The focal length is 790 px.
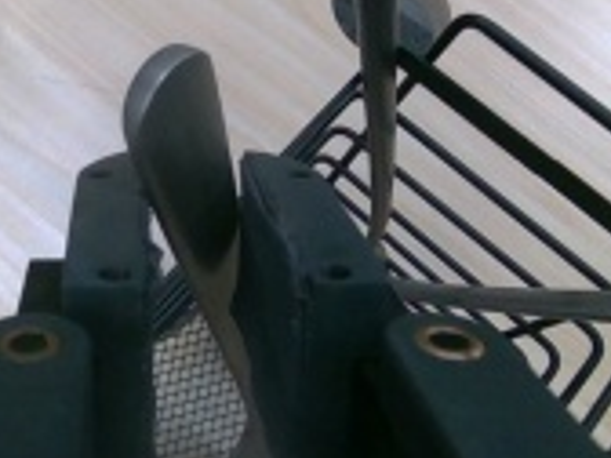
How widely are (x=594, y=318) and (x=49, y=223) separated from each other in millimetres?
175

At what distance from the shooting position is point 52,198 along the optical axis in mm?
272

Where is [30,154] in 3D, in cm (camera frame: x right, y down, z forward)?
(-10.0, -2.7, 27.5)

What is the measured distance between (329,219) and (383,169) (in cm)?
9.3

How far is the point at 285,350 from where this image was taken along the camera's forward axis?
87 mm

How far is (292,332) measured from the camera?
3.31 inches

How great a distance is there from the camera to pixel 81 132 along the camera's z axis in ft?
0.93

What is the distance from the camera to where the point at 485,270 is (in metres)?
0.31

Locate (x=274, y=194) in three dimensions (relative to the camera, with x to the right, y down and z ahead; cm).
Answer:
(-0.4, -0.4, 9.8)

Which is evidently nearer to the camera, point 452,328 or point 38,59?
point 452,328

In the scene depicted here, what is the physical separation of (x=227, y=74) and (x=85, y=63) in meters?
0.06

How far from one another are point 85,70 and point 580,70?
0.20m

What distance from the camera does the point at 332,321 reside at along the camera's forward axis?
0.08 meters

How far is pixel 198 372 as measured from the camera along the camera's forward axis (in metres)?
0.26

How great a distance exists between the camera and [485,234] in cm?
31.5

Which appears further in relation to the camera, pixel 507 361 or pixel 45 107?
pixel 45 107

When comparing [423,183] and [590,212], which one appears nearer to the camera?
[590,212]
